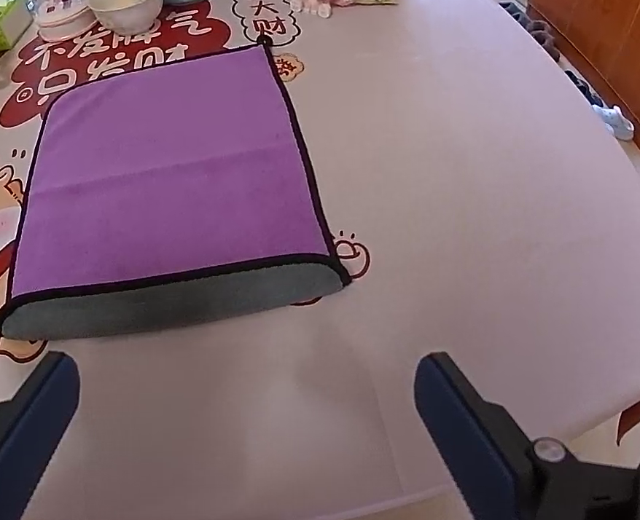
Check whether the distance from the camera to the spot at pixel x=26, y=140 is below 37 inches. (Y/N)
Y

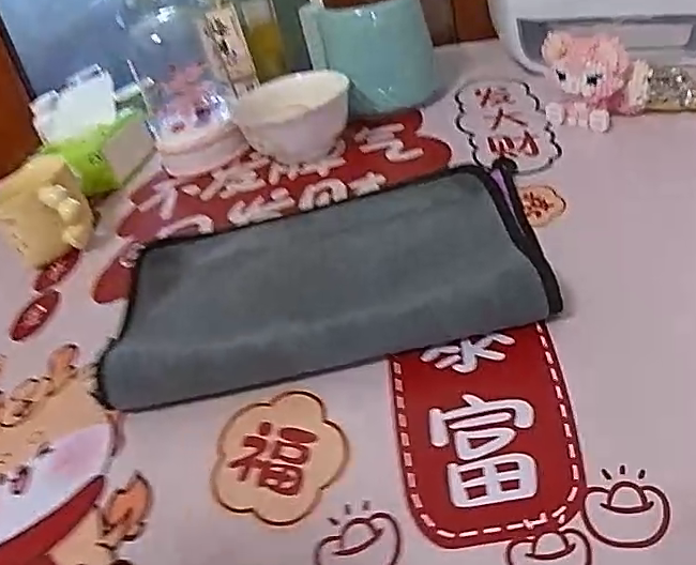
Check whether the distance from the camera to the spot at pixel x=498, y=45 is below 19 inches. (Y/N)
N

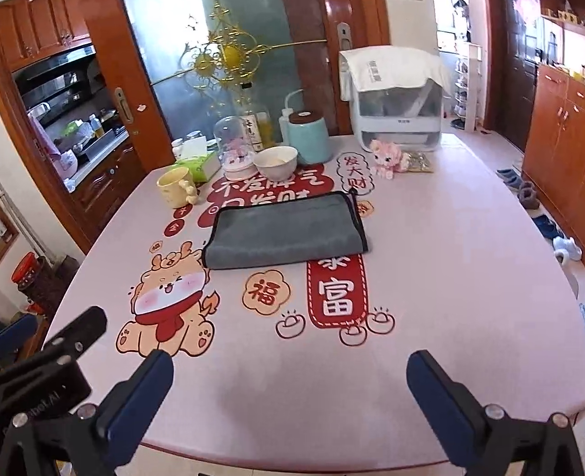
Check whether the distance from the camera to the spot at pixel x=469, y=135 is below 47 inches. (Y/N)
N

